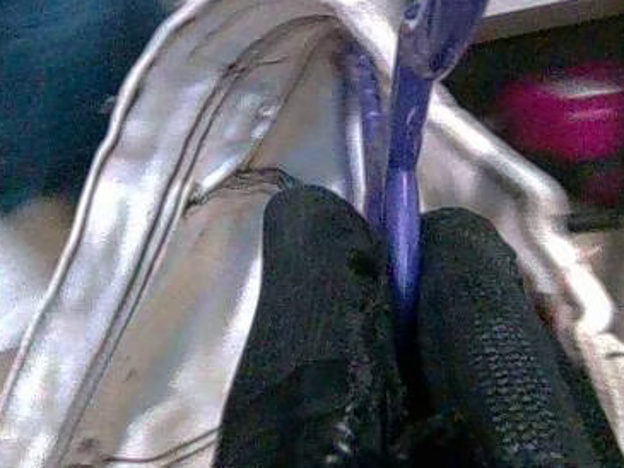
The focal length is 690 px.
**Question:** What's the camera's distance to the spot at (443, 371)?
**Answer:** approximately 65 millimetres

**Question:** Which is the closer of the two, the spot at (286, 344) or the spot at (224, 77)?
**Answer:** the spot at (286, 344)

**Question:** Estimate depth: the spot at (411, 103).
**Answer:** approximately 75 millimetres

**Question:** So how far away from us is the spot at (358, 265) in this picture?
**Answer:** approximately 74 millimetres

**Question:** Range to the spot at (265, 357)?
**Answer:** approximately 66 millimetres

